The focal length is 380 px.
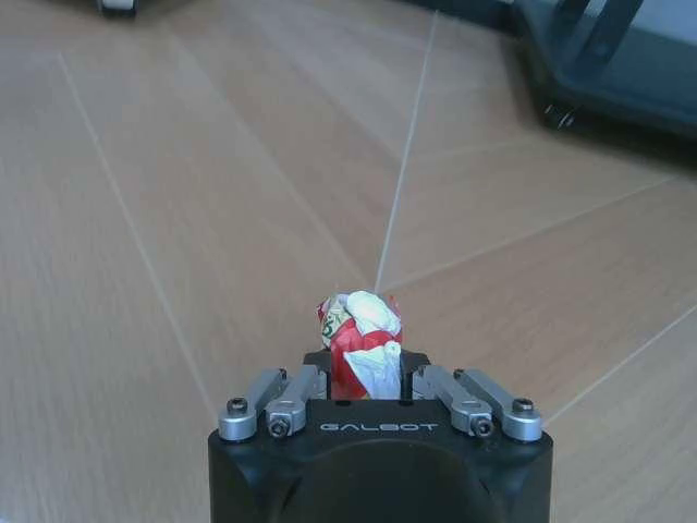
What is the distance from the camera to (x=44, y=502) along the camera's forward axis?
171 millimetres

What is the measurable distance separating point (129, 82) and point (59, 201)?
0.18 meters

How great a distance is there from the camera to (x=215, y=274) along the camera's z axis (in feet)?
0.88

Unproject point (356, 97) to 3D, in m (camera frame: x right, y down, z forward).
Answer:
(0.013, -0.183, 0.467)

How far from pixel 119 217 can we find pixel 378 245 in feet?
0.66

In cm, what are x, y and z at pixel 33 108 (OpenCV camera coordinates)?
(-28.9, -12.6, 34.7)

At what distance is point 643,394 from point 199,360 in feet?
0.98

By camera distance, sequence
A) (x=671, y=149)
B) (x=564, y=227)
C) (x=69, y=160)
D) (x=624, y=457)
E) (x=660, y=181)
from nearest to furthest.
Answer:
(x=624, y=457) → (x=69, y=160) → (x=564, y=227) → (x=660, y=181) → (x=671, y=149)

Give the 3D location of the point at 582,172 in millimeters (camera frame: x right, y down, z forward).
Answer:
(288, -88, 457)

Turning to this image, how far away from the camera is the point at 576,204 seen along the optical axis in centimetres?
40.9

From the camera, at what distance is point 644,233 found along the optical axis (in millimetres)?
394

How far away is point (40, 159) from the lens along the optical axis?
0.31 metres

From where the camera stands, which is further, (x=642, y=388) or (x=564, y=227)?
(x=564, y=227)

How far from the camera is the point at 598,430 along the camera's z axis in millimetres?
235

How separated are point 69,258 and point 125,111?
0.18 meters

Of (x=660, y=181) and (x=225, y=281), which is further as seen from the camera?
(x=660, y=181)

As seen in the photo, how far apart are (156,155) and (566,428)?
0.38m

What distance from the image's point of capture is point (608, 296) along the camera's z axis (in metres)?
0.32

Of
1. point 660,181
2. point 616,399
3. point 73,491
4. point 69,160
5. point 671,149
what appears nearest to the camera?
point 73,491

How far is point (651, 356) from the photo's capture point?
11.15 inches

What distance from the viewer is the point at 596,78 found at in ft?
1.54

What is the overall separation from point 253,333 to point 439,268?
15.6 centimetres

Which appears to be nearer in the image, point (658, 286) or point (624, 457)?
point (624, 457)
